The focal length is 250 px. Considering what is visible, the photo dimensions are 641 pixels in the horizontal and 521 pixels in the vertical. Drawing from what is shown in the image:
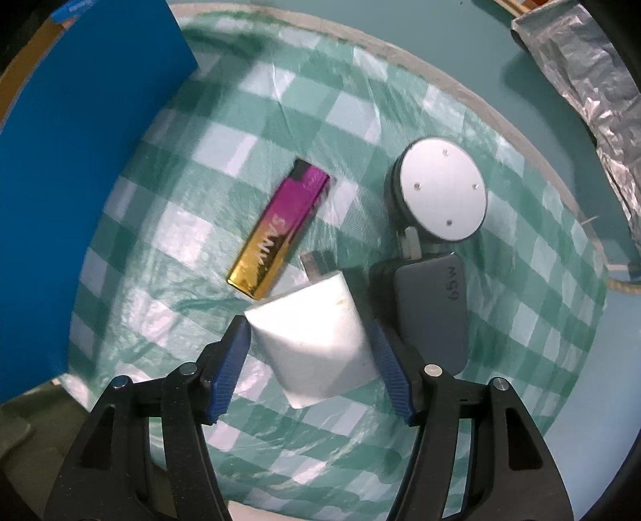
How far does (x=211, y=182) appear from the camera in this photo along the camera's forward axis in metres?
0.137

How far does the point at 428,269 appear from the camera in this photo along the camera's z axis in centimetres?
10.3

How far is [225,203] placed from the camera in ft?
0.451

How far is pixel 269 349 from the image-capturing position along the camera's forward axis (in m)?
0.110

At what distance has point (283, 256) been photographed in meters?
0.130

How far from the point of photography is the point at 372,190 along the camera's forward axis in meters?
0.140

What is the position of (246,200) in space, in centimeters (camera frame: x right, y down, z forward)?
(-3.7, -3.4, 13.8)

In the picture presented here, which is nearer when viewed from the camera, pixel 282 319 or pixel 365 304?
pixel 282 319

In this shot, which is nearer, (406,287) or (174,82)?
(406,287)

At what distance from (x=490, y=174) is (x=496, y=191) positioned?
1.3 cm

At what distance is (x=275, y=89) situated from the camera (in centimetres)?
13.8

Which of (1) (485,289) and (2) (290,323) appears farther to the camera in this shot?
(1) (485,289)

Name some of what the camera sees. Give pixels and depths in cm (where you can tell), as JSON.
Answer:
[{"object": "white plastic charger block", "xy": [317, 337], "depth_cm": 11.0}, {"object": "lighter", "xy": [281, 229], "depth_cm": 12.8}, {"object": "grey charger", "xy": [435, 309], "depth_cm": 10.3}, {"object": "crumpled foil", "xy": [593, 100]}]

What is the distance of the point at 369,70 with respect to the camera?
13.9 cm

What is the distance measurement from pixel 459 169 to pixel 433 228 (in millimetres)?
40

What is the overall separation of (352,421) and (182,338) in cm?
12.4

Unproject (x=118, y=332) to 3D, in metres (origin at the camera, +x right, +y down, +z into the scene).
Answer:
(-0.139, 0.053, 0.134)

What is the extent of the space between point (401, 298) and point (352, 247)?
0.047 metres
